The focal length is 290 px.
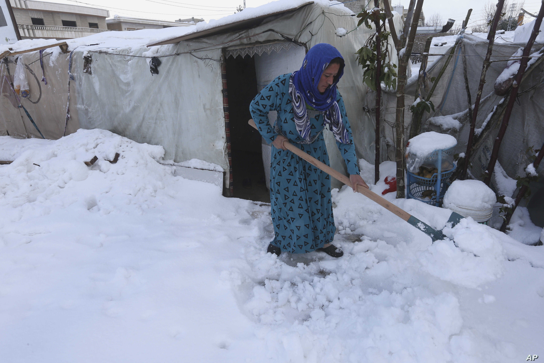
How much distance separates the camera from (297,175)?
2.39 meters

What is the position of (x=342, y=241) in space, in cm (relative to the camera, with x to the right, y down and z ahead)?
(72, 61, 296)

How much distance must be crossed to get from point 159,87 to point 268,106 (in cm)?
304

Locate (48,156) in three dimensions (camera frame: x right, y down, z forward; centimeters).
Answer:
(-332, -36, 433)

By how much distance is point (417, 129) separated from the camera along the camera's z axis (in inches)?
147

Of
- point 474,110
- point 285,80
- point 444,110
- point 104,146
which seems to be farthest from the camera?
point 104,146

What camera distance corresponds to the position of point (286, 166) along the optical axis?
7.85ft

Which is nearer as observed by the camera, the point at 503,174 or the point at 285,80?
the point at 285,80

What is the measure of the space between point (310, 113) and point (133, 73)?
3875 millimetres

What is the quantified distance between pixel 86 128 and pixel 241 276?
5139 millimetres

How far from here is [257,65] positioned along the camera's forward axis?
4.33 meters

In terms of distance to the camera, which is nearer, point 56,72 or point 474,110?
point 474,110

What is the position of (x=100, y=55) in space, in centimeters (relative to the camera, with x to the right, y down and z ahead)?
(-298, -219, 506)

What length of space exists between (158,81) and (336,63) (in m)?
3.49

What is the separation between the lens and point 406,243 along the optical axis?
2.74m

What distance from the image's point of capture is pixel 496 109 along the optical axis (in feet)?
10.3

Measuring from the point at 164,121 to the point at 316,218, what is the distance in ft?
10.8

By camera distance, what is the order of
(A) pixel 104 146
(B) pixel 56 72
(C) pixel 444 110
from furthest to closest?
1. (B) pixel 56 72
2. (A) pixel 104 146
3. (C) pixel 444 110

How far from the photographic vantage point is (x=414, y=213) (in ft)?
9.85

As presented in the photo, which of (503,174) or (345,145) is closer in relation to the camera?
(345,145)

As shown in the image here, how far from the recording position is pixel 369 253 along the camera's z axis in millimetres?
2609

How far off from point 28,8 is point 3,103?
2105cm

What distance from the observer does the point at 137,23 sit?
25047 mm
